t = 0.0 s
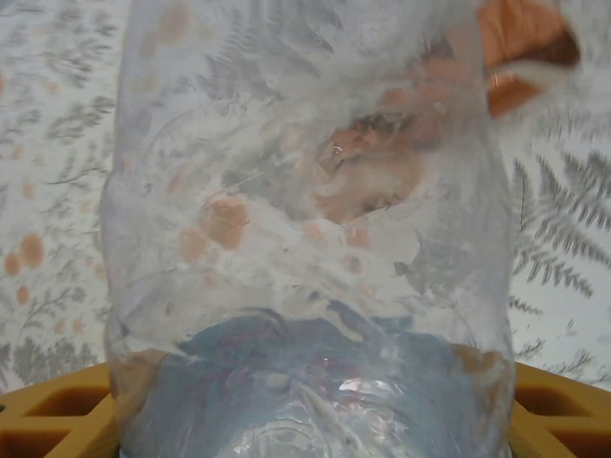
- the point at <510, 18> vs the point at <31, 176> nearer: The point at <510, 18>.
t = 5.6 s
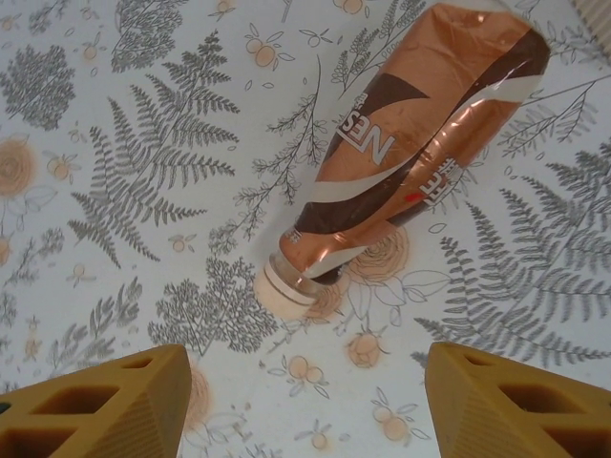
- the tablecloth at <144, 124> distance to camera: 23.8 cm.
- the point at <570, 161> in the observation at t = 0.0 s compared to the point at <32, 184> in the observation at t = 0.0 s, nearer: The point at <570, 161> in the observation at t = 0.0 s.
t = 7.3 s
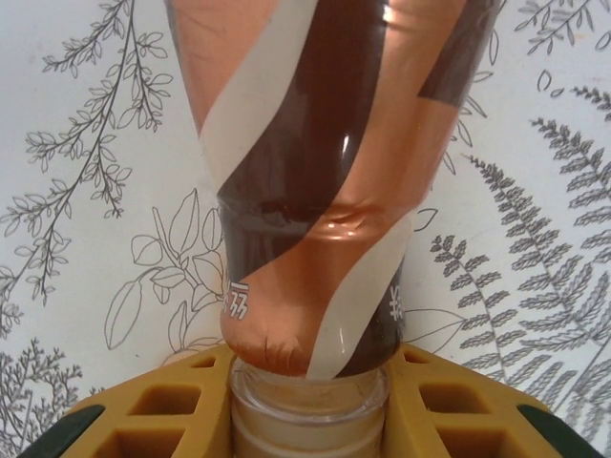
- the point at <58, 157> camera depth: 10.5 cm.
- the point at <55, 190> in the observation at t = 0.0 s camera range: 40.2 cm.
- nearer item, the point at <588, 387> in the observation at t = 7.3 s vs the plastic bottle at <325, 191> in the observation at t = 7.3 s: The plastic bottle at <325, 191> in the observation at t = 7.3 s.
